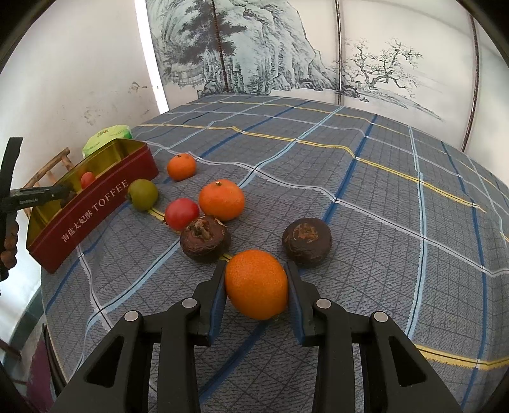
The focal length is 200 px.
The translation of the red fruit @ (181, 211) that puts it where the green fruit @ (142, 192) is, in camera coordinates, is 0.059 m to the left, 0.021 m up and 0.027 m forward.
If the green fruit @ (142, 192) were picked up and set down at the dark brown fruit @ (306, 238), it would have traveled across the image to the right.
